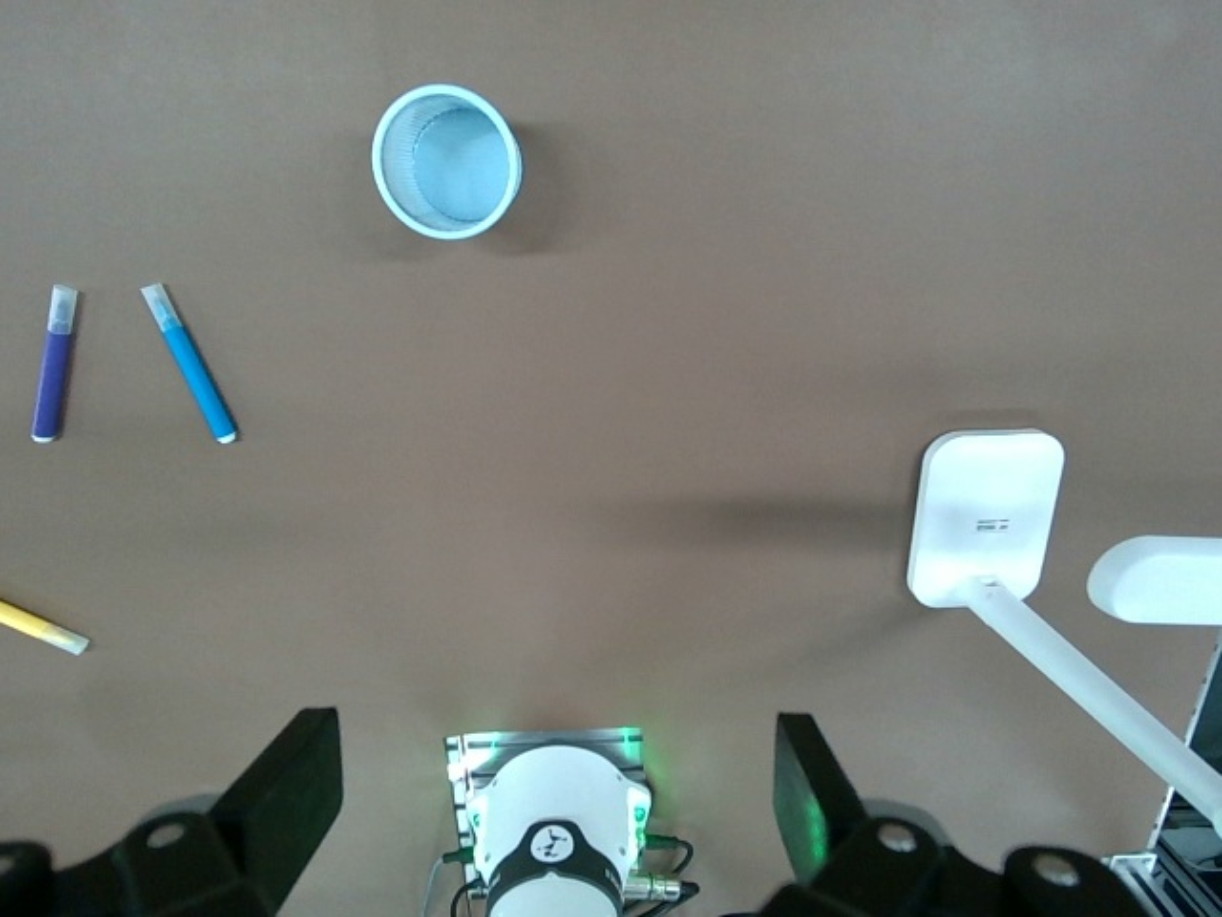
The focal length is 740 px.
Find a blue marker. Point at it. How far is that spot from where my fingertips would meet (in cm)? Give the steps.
Where the fingertips would meet: at (566, 730), depth ≈ 16.4 cm
Blue marker: at (176, 335), depth ≈ 57.6 cm
Forward = object depth − fingertip depth = 57.6 − 16.4 = 41.2 cm
Right of the fingertips ≈ -33.4 cm
Down from the fingertips ≈ -15.9 cm
Distance = √(forward² + right² + down²) = √(41.2² + (-33.4)² + (-15.9)²) = 55.4 cm
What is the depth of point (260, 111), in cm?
52.9
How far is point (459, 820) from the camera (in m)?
0.77
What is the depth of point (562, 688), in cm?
71.7
